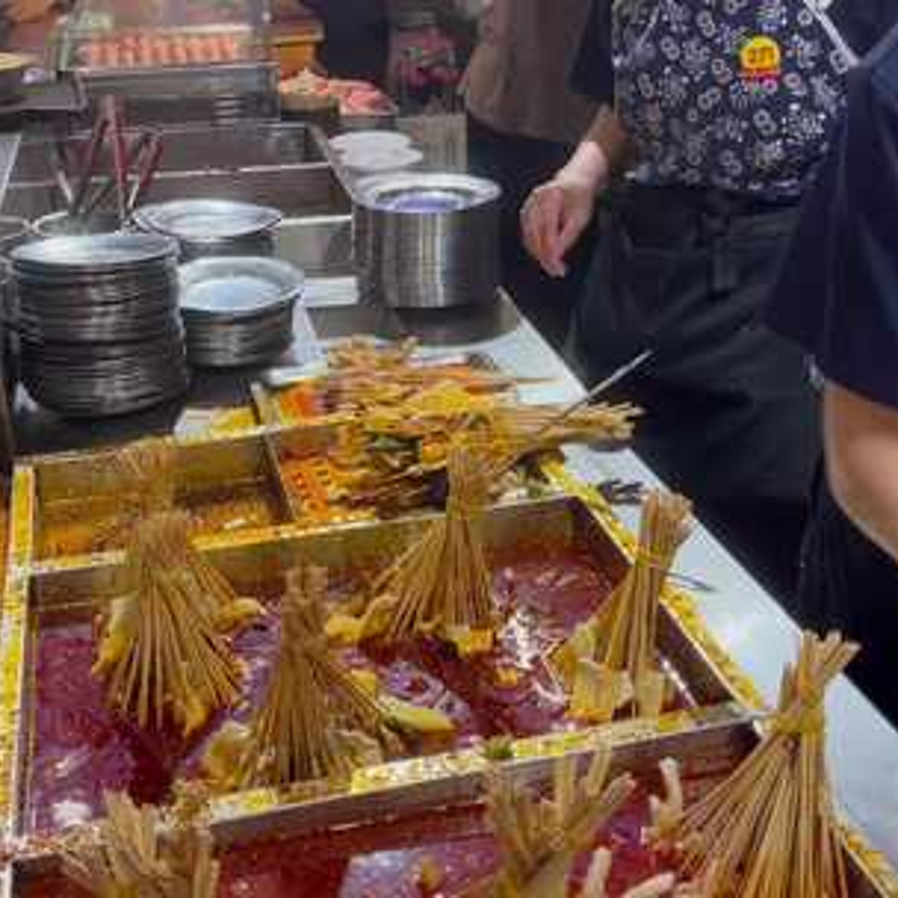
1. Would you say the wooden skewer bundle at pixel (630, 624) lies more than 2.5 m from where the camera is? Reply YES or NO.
NO
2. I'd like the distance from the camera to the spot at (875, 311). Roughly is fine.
About 1.4 m from the camera.
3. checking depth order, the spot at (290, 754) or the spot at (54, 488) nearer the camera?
The spot at (290, 754) is closest.
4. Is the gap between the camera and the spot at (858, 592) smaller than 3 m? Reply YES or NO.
YES
